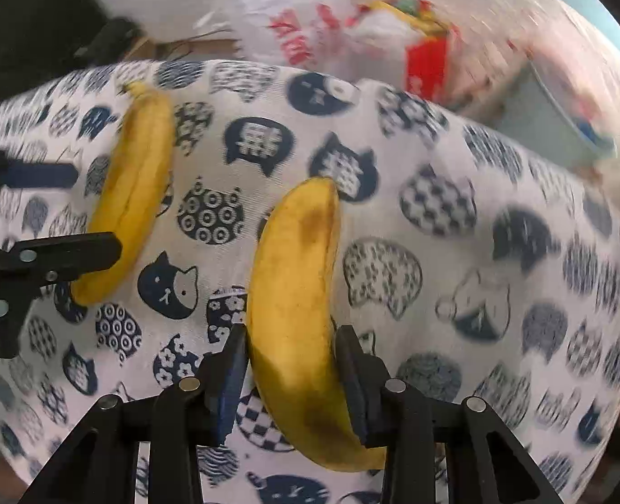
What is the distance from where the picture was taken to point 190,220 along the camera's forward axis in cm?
14.4

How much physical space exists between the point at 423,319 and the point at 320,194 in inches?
3.14

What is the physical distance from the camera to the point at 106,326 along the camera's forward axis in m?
0.14

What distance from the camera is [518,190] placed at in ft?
0.38

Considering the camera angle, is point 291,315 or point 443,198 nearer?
point 291,315

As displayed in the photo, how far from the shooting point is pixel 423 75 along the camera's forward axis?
1.211 ft

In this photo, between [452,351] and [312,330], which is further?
[452,351]

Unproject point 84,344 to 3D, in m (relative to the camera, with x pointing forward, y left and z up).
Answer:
(0.132, 0.148, -0.061)

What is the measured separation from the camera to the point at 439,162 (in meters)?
0.12

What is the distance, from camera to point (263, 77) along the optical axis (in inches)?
5.50

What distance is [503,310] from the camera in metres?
0.12

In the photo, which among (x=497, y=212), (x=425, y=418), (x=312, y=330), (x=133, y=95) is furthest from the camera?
(x=133, y=95)

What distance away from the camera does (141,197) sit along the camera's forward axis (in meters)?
0.12

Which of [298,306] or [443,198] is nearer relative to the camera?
[298,306]

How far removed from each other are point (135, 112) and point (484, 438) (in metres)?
0.21

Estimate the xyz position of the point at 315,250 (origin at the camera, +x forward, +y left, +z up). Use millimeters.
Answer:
(106, -2, 1)

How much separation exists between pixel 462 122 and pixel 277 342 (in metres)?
0.14

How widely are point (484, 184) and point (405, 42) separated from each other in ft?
1.12

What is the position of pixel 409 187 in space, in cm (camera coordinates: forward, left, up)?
(13.4, -5.1, 3.3)

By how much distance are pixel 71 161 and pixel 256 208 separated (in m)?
0.17

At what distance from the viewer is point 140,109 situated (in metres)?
0.12

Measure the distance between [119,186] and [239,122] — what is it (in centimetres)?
7.3

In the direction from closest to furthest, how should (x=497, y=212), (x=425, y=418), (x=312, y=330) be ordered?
(x=425, y=418) < (x=312, y=330) < (x=497, y=212)
